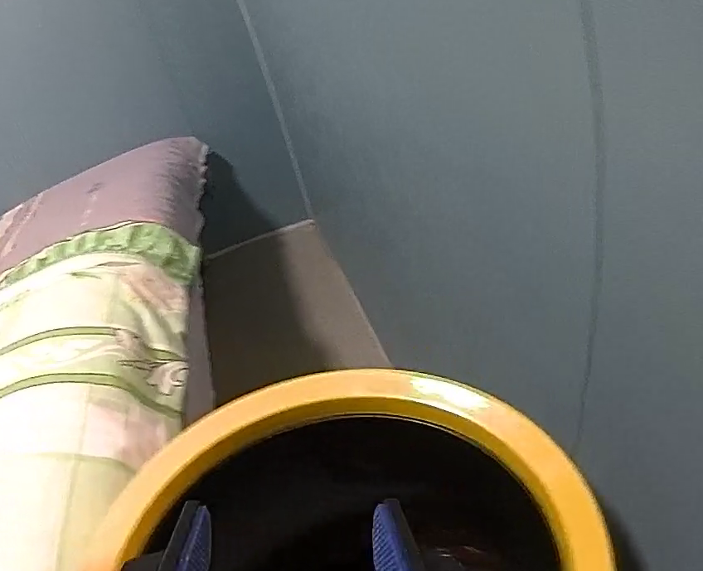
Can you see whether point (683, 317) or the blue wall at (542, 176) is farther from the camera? the blue wall at (542, 176)
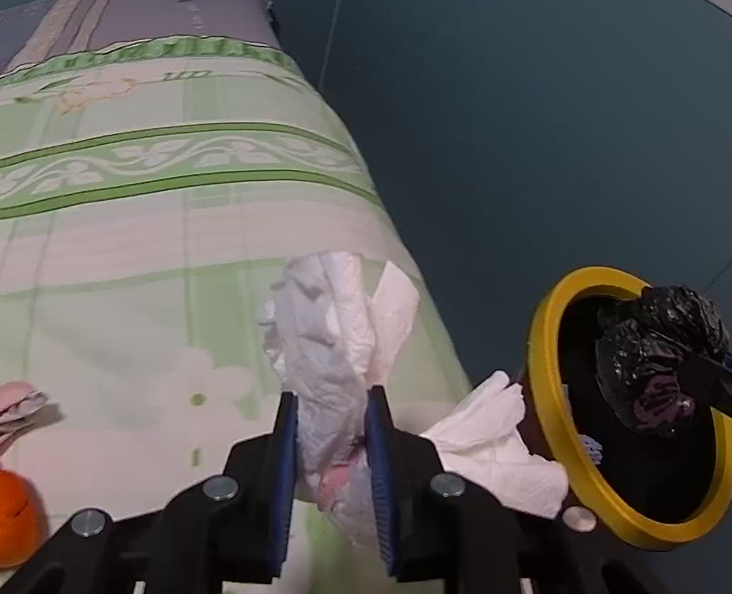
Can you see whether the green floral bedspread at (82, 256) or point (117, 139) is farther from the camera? point (117, 139)
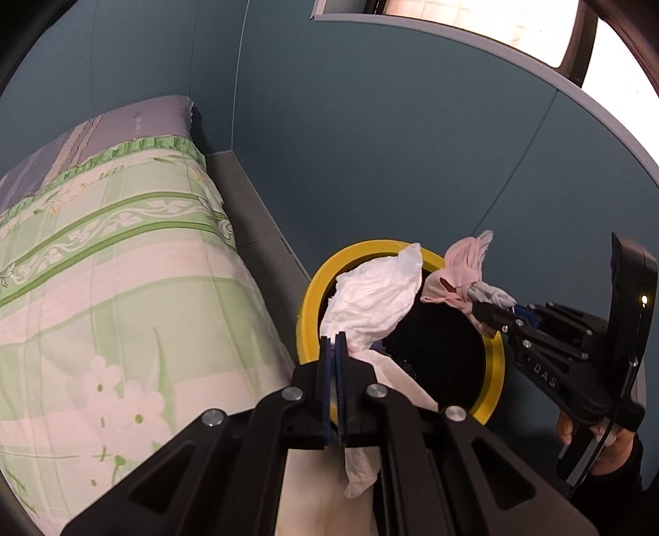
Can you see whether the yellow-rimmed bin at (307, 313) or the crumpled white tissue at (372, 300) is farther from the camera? the yellow-rimmed bin
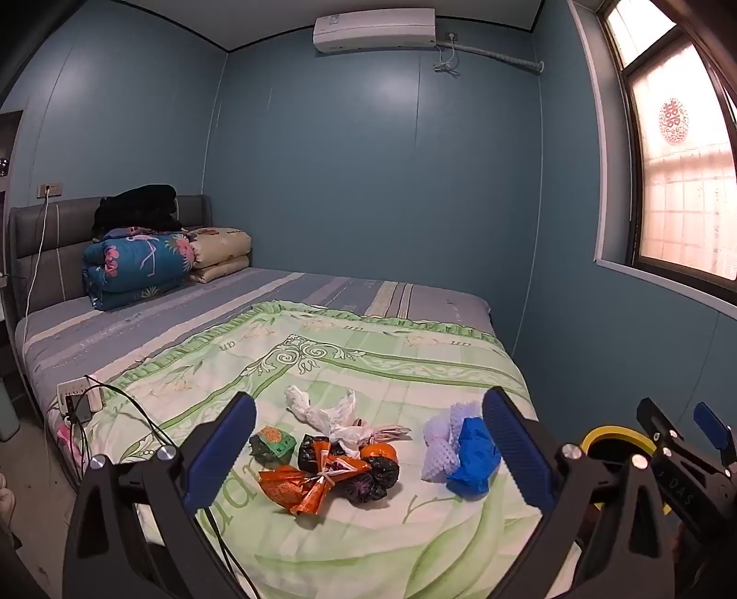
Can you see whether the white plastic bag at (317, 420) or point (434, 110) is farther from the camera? point (434, 110)
